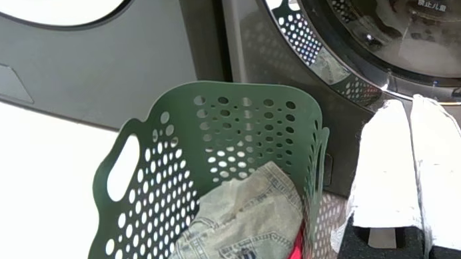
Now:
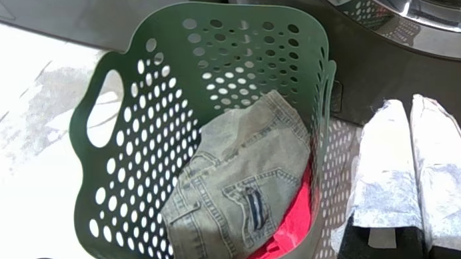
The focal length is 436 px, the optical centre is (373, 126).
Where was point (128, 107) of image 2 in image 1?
[141, 169]
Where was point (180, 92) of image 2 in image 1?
[184, 163]
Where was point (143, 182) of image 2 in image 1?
[146, 242]
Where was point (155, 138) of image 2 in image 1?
[160, 202]
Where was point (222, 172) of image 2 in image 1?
[220, 234]
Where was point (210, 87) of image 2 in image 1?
[211, 160]
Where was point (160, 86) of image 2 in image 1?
[168, 155]
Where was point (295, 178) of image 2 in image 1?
[288, 241]
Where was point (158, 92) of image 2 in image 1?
[166, 160]
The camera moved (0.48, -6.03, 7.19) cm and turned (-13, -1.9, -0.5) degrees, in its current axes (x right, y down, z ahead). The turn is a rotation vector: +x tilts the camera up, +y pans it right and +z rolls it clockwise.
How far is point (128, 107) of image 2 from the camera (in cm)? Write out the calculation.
Match in image 1: (141, 169)
Lens distortion: small
Without the rotation = (141, 169) rotated by (13, 1.9, 0.5) degrees = (158, 68)
Disparity in y = 68 - 107 = -39 px
Pixels from centre = 68 - 126 = -58 px
Depth = (focal length · move down - pixels from centre · move ahead) / disparity = (436 · (-6.03) - (-58) · 7.19) / (-39) = (-2629.08 - (-417.02)) / (-39) = -2212.06 / (-39) = 56.7 cm
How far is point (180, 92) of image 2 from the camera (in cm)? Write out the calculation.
Match in image 1: (184, 163)
Lens distortion: small
Without the rotation = (184, 163) rotated by (13, 1.9, 0.5) degrees = (200, 62)
Disparity in y = 62 - 92 = -30 px
Pixels from centre = 62 - 126 = -64 px
Depth = (focal length · move down - pixels from centre · move ahead) / disparity = (436 · (-6.03) - (-64) · 7.19) / (-30) = (-2629.08 - (-460.16)) / (-30) = -2168.92 / (-30) = 72.3 cm
